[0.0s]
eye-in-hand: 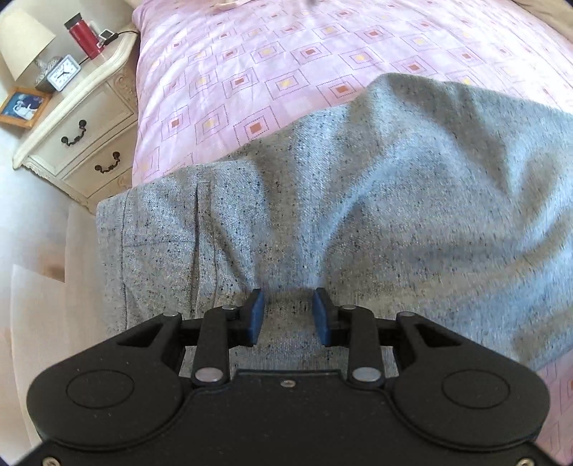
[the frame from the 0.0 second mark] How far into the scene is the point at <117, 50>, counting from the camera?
~45.6 cm

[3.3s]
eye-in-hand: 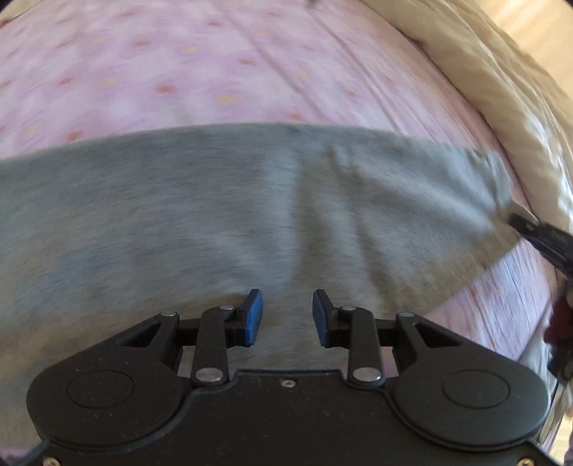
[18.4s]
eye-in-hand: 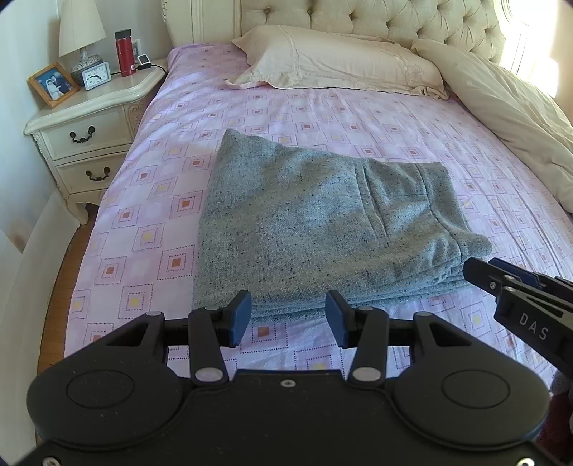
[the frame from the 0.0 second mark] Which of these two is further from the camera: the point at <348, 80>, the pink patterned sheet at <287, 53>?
The pink patterned sheet at <287, 53>

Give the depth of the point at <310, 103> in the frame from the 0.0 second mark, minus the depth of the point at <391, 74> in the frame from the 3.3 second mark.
-7.8 cm

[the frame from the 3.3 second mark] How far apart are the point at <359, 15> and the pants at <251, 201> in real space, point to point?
~40.2 cm

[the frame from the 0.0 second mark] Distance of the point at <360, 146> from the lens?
~16.0 cm

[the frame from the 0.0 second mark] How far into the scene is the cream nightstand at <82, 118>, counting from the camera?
~53.9 cm

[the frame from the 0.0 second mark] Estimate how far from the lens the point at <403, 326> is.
~8.3 cm

